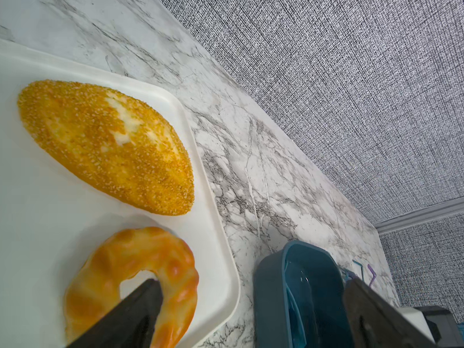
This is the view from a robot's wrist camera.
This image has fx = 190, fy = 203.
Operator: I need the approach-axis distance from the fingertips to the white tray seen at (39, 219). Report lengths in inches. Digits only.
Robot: 2.4
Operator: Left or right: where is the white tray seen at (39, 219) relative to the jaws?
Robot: left
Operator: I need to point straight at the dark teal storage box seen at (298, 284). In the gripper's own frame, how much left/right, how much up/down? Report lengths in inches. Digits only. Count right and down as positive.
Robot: 3.2, 8.2
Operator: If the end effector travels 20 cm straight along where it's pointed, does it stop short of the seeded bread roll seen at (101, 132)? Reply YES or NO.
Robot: NO
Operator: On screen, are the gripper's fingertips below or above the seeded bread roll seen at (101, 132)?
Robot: below
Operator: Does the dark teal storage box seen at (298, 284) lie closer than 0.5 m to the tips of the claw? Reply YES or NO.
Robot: YES
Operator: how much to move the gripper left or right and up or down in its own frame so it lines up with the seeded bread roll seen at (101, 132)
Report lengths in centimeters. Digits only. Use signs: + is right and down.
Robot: -12.8, -4.5
